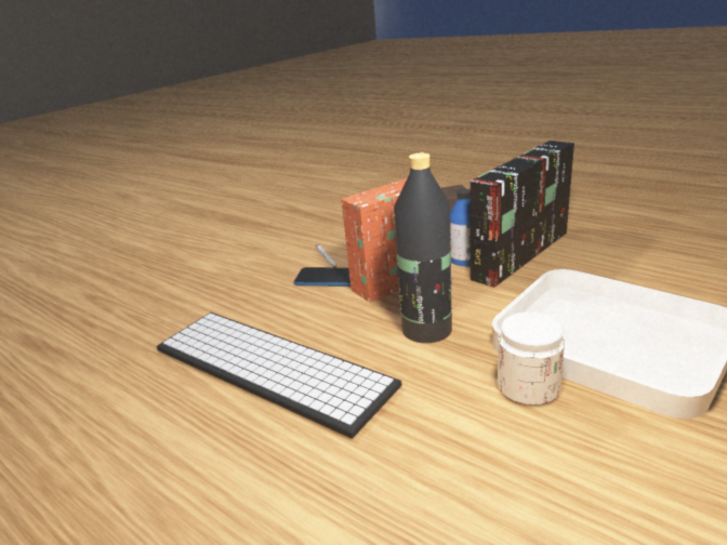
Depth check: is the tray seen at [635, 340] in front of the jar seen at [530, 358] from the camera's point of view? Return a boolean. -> false
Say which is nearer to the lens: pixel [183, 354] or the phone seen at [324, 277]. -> pixel [183, 354]
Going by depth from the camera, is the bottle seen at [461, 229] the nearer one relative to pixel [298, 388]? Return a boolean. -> false
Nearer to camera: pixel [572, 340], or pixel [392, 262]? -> pixel [572, 340]
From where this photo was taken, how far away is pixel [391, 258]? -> 1.074 m
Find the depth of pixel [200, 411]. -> 0.837 m
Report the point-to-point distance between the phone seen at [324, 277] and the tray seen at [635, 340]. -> 0.595 m
